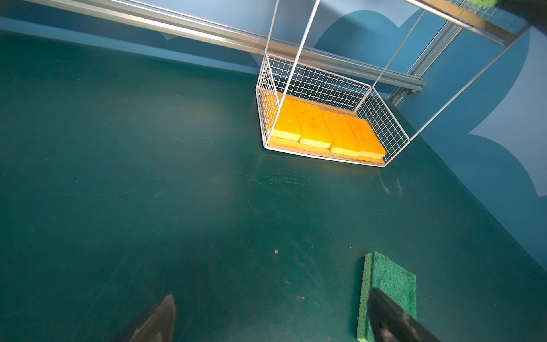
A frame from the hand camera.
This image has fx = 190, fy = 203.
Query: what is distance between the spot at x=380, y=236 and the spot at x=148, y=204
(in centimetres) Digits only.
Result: 35.7
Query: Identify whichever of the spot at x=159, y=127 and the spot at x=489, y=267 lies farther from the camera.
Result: spot at x=489, y=267
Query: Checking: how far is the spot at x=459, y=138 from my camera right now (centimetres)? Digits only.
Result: 54.3
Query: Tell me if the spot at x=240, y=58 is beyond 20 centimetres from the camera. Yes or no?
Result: yes
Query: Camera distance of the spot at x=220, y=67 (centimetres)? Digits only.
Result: 44.3
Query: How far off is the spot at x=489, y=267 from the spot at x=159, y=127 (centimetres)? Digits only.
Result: 65.7
